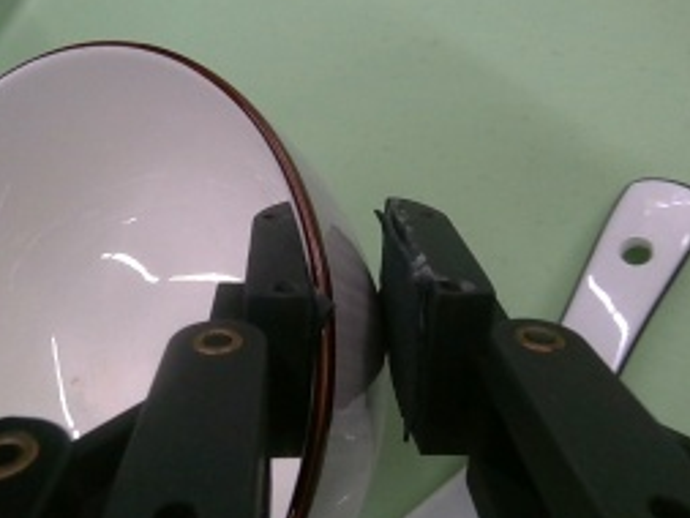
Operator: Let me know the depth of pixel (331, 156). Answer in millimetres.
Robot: approximately 173 mm
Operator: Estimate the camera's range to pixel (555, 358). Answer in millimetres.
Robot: approximately 72 mm
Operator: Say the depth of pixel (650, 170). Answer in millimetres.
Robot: approximately 134 mm
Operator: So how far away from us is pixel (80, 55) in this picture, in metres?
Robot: approximately 0.13 m
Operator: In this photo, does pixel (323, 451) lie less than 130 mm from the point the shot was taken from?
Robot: yes
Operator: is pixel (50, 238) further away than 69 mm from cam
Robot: yes
